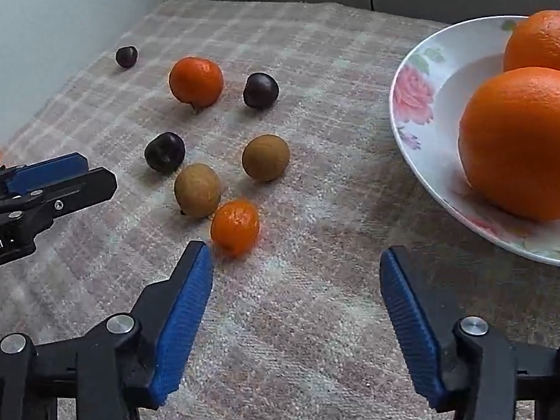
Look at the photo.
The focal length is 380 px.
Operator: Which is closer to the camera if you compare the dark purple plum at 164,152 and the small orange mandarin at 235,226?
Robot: The small orange mandarin is closest.
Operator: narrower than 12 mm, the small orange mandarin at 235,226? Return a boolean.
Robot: false
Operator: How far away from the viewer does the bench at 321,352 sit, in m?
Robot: The depth is 0.143 m.
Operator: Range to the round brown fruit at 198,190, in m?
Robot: About 0.197 m.
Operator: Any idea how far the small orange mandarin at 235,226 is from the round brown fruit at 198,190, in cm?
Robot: About 3.4 cm, straight-line.
